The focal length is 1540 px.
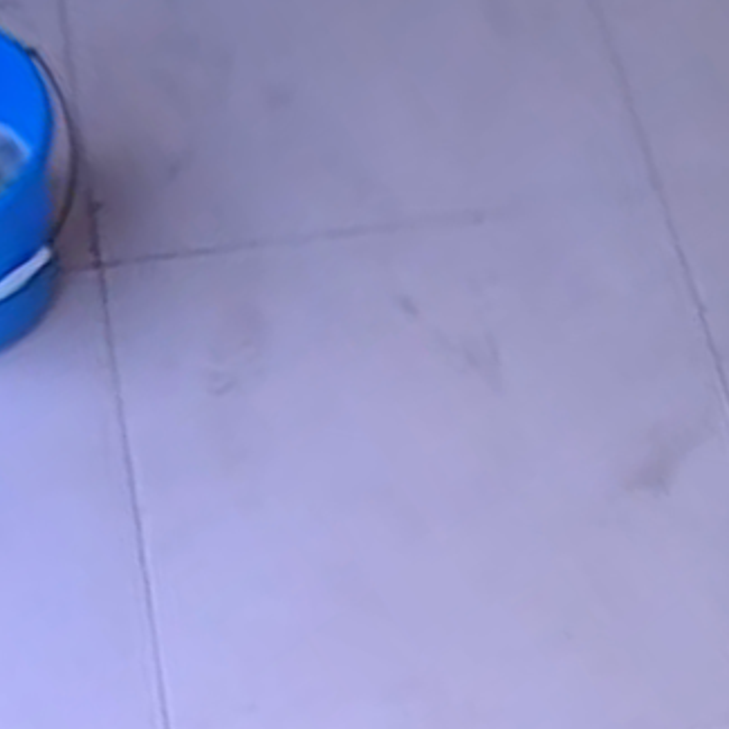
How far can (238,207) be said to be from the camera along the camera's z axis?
5.328 ft

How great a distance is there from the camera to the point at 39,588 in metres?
1.447

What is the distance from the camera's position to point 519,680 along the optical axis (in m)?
1.428

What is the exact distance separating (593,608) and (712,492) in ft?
0.590

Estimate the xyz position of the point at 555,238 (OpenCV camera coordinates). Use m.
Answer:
(0.202, -0.132, 1.641)

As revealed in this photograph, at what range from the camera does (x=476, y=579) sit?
1483mm

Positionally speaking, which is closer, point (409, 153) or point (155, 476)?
point (155, 476)

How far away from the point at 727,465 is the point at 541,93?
0.467 metres

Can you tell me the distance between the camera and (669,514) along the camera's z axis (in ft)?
4.982

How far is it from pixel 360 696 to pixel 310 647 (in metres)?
0.067

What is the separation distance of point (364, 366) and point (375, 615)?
25.4 cm

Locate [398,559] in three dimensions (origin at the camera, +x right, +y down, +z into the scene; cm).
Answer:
(3.3, 18.9, 148.8)

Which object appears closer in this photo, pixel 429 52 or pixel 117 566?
pixel 117 566

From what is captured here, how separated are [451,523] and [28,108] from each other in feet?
1.930

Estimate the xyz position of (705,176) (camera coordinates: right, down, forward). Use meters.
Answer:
(0.382, -0.210, 1.735)

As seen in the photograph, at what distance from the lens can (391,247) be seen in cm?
159.0

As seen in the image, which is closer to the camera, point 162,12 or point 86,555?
point 86,555

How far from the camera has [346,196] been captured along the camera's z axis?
1.615m

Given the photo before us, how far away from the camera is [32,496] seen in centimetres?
149.1

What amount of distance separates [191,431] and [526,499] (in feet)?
1.105

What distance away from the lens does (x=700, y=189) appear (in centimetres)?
172.4
